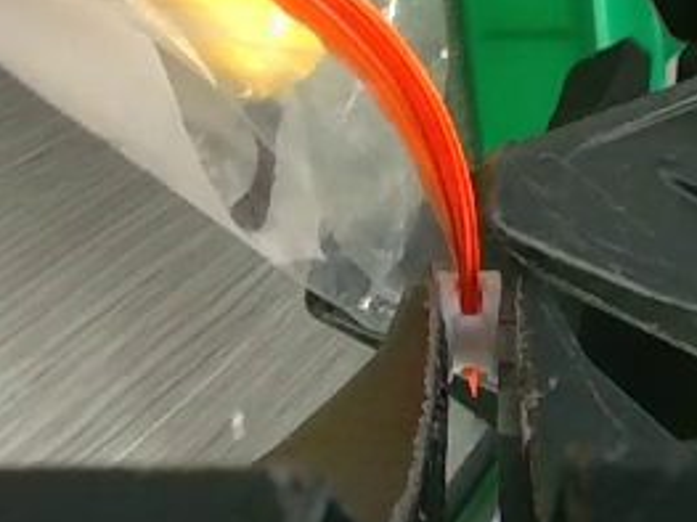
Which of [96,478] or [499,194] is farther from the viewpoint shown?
[499,194]

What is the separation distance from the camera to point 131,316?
27.2 centimetres

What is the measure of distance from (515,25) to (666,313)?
23.9cm

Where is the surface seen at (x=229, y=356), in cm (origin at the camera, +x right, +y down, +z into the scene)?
(-3.2, 2.6, 30.3)

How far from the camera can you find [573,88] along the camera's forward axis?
24.9cm

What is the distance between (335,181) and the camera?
0.484 ft

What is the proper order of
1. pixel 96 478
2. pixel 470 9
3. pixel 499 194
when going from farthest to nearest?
pixel 470 9
pixel 499 194
pixel 96 478

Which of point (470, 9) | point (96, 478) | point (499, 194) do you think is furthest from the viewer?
point (470, 9)

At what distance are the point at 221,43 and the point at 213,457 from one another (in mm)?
188

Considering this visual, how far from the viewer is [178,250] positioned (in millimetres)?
283

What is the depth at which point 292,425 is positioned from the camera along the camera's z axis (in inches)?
13.00

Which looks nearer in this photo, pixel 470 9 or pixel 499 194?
pixel 499 194

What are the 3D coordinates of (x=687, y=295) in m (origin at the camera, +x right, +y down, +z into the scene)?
(0.050, 0.005, 0.150)

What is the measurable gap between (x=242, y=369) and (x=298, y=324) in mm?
26

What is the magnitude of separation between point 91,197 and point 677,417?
145mm

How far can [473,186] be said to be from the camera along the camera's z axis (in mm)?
142

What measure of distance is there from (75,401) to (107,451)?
17 mm

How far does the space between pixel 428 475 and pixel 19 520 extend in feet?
0.167

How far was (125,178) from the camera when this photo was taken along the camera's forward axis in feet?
0.873

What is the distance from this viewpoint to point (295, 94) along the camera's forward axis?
140 mm

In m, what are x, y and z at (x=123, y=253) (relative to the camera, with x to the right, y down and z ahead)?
(-0.054, -0.003, 0.268)

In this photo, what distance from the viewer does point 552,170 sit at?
0.146 metres
